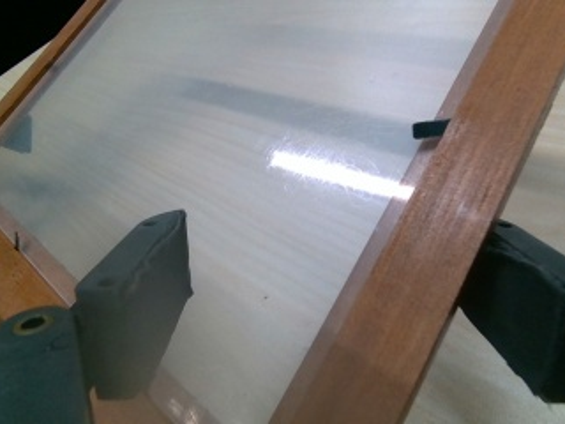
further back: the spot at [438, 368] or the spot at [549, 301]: spot at [438, 368]
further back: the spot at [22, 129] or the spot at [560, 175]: spot at [22, 129]
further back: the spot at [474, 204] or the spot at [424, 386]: spot at [424, 386]
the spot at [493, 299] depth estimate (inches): 3.1
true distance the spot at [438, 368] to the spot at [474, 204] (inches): 3.0
